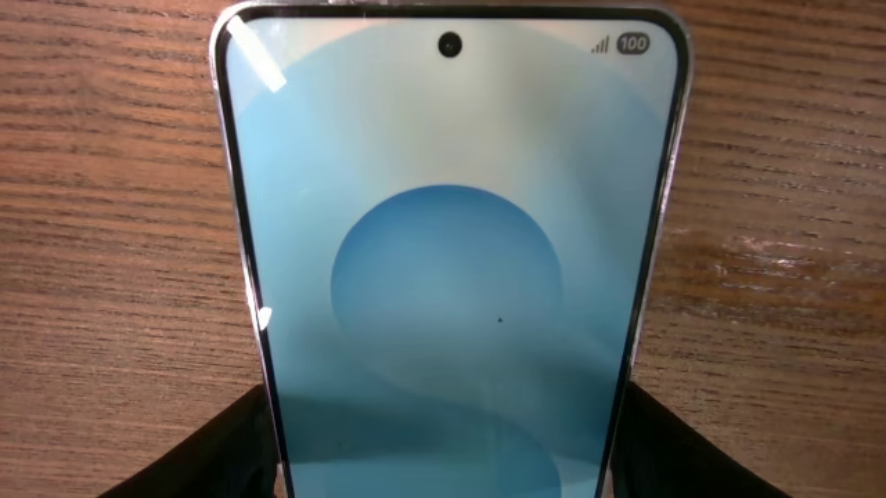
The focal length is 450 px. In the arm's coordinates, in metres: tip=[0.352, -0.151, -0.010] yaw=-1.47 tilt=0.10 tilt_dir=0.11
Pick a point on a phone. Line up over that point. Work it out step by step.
Phone: pixel (453, 133)
Going straight down, the gripper lands at: (439, 408)
Gap right in the image ≈ 0.002 m
Gap up in the image ≈ 0.057 m
Image right, in the arm's axes = (cos(yaw), sin(yaw)) = (cos(-1.47), sin(-1.47)) = (0.101, -0.995)
Image up, in the arm's axes = (-sin(yaw), cos(yaw)) = (0.995, 0.101)
Move = gap right · image right + gap up · image up = 0.002 · (0.101, -0.995) + 0.057 · (0.995, 0.101) = (0.057, 0.004) m
Target = tip + move = (0.352, -0.151) + (0.057, 0.004) = (0.409, -0.147) m
Length of the move = √(0.057² + 0.004²) = 0.057 m
Lined up already (within 0.02 m)? 0.057 ≥ 0.02, so no
